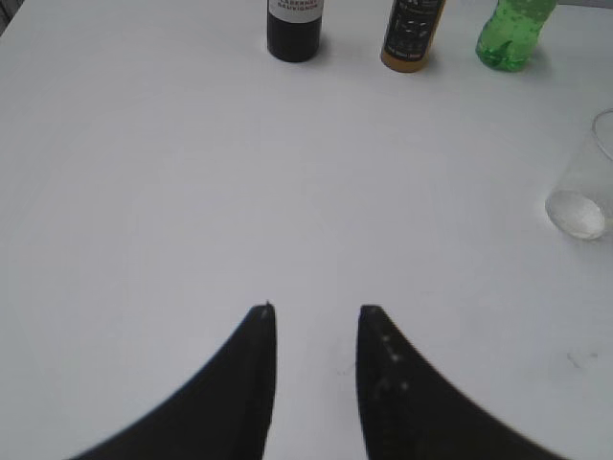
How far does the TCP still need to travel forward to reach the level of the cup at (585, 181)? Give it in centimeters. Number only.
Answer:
27.5
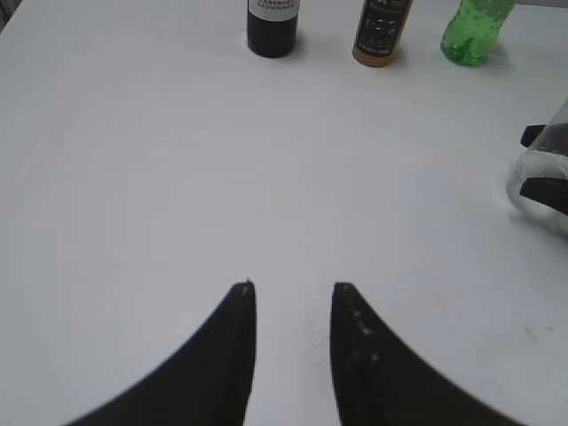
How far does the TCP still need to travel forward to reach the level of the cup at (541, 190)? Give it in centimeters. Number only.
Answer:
25.2
